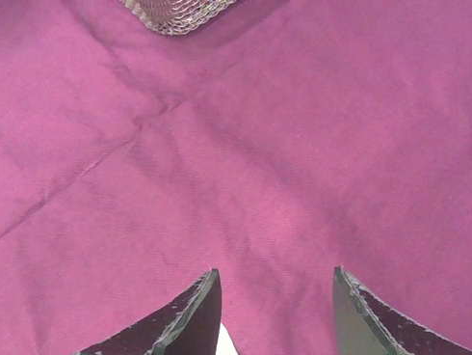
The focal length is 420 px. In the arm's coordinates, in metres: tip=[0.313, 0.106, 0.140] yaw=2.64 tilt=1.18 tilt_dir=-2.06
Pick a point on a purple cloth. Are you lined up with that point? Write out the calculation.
Purple cloth: at (439, 144)
Spot straight below the gripper: (282, 314)
Gap right in the image: about 0.113 m
Gap up in the image: about 0.120 m
Image right, in the arm's axes = (cos(yaw), sin(yaw)) = (cos(2.64), sin(2.64)) = (-0.877, 0.481)
Image up, in the arm's axes = (-sin(yaw), cos(yaw)) = (-0.481, -0.877)
Move = gap right * image right + gap up * image up = 0.113 * (-0.877, 0.481) + 0.120 * (-0.481, -0.877) = (-0.157, -0.051) m
Target = tip + move = (0.313, 0.106) + (-0.157, -0.051) = (0.156, 0.055) m
Length of the move = sqrt((-0.157)^2 + (-0.051)^2) = 0.165 m
Lined up (within 0.02 m)? 0.165 >= 0.02, so no
